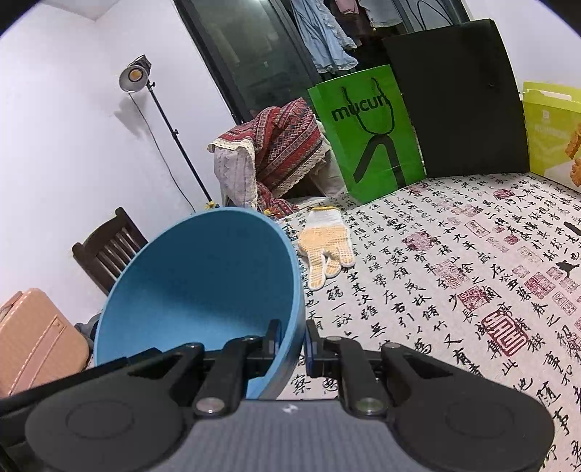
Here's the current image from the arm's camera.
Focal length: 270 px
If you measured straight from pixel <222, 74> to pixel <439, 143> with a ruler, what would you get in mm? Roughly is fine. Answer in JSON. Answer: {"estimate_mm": 1744}
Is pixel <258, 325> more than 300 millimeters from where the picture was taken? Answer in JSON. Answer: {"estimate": false}
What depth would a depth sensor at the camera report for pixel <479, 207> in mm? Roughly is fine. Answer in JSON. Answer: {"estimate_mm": 388}
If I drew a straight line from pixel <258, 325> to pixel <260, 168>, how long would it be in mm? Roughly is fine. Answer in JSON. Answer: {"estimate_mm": 989}
